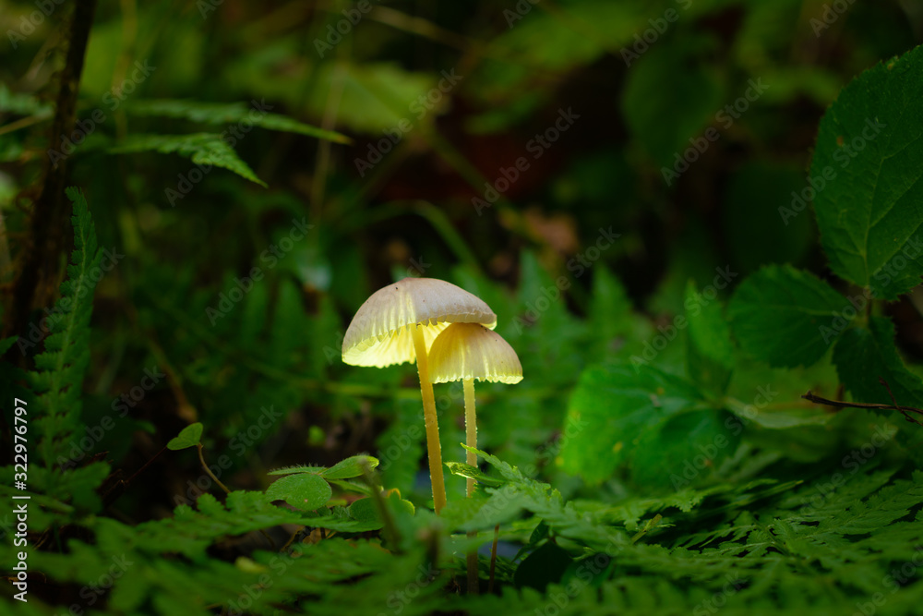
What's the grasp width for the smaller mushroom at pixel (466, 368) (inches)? 0.7 inches, roughly.
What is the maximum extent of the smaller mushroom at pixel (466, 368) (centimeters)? That's around 5.7 centimeters.
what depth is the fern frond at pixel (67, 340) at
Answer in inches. Maybe 4.9 inches.
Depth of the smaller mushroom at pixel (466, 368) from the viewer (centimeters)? 13.9 centimeters or so.
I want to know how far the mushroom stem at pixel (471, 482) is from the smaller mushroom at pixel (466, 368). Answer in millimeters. Somewhere around 23 millimeters.
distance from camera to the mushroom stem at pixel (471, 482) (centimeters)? The mushroom stem at pixel (471, 482) sits about 13.7 centimeters away.
